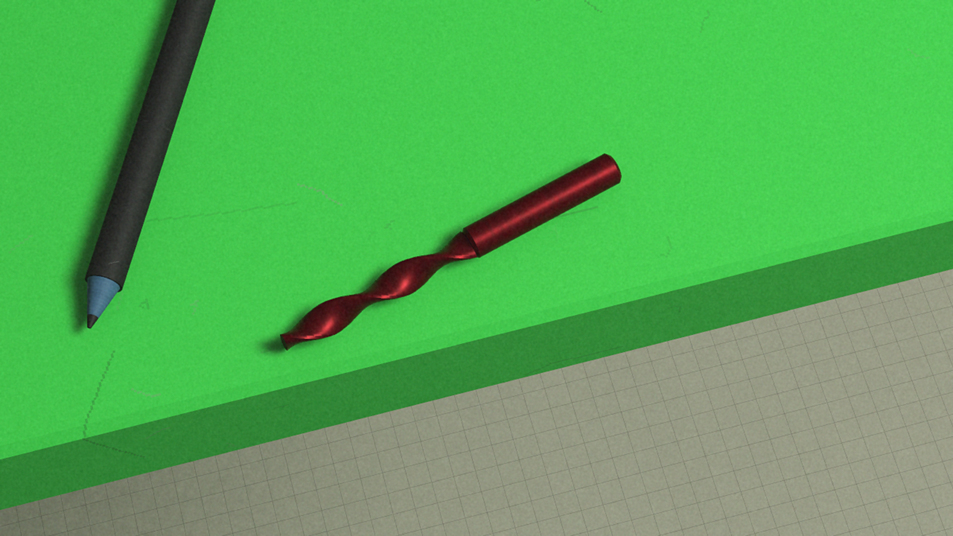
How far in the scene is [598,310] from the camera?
17.78 inches

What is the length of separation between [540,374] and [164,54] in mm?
844

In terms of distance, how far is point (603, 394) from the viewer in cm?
129.3

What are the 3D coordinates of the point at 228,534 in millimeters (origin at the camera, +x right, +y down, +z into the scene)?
(-142, 152, 1261)

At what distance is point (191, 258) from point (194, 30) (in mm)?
51

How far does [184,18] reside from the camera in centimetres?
47.2

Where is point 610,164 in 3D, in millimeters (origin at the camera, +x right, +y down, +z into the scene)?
(28, -21, 455)

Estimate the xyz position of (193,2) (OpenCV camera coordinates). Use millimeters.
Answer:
(-61, -57, 474)

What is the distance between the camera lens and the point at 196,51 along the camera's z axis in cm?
47.2

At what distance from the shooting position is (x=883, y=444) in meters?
1.276

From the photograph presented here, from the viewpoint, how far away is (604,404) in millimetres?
1290

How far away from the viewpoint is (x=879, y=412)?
4.215 ft

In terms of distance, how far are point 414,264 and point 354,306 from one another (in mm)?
15

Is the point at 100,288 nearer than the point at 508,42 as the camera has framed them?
Yes

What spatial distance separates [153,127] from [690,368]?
0.865 metres

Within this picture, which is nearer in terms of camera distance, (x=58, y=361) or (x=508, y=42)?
(x=58, y=361)

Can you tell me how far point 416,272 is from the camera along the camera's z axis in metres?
0.448

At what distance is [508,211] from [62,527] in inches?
34.05

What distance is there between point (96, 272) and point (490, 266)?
80 mm

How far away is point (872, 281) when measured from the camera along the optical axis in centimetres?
47.6
